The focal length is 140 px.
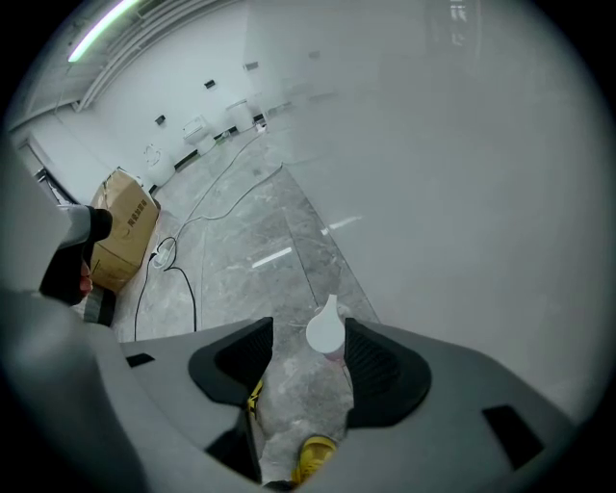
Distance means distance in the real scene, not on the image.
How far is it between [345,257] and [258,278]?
0.271 metres

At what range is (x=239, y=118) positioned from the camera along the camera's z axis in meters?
1.677

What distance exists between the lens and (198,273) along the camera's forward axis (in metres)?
0.511

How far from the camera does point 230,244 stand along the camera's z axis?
1.794 feet

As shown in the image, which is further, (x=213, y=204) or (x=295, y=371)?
(x=213, y=204)

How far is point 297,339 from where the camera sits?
1.061 feet

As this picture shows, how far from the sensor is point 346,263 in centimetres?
39.3

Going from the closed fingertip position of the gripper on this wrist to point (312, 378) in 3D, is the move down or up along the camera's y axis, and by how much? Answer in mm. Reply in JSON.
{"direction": "down", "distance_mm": 251}

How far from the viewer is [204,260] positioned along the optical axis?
541 millimetres

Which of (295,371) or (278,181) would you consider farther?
(278,181)

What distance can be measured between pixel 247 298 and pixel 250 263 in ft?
0.388

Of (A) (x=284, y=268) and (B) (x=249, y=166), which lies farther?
(B) (x=249, y=166)

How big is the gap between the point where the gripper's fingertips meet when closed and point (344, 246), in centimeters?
28.5

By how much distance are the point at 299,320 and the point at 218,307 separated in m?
0.288

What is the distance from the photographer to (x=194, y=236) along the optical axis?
651mm

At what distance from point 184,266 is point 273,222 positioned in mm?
493

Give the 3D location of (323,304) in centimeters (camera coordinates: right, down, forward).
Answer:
(3.6, 14.6, 35.2)

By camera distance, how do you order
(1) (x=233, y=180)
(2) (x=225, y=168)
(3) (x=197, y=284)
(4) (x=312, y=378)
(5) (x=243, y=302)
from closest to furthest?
(4) (x=312, y=378), (5) (x=243, y=302), (3) (x=197, y=284), (1) (x=233, y=180), (2) (x=225, y=168)

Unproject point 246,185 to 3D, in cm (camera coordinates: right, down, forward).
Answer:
(-36.1, -35.5, 76.1)

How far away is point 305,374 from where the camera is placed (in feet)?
0.908

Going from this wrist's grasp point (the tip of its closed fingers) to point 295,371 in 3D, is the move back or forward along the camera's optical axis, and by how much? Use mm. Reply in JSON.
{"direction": "forward", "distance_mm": 178}

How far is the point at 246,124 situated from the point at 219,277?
252.3 cm

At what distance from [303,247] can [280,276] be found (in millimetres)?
113

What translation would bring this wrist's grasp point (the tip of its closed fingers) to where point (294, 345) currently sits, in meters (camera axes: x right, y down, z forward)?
(-0.032, 0.189, 0.211)

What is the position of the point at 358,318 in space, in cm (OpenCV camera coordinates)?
(11.6, 16.9, 31.5)

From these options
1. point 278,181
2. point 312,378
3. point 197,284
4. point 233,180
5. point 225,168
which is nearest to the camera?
point 312,378

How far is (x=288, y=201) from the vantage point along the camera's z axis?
1.925 feet
